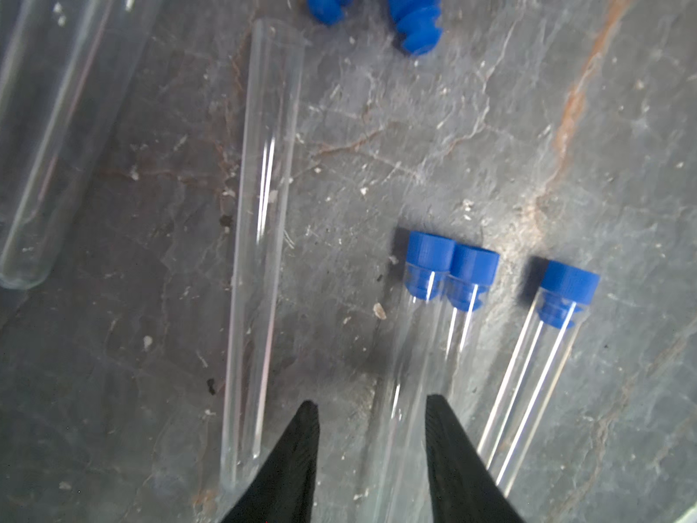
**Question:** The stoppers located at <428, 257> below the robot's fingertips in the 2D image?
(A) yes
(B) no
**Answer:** (B)

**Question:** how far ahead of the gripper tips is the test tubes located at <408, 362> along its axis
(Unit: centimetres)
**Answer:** 2.0 cm

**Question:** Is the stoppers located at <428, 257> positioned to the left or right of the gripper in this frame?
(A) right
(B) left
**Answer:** (A)

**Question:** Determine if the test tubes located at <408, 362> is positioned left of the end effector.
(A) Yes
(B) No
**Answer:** (B)

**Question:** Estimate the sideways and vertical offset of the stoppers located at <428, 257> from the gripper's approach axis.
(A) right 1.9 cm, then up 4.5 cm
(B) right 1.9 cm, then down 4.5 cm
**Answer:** (A)

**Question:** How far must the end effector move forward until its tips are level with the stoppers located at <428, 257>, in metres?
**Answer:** 0.020 m

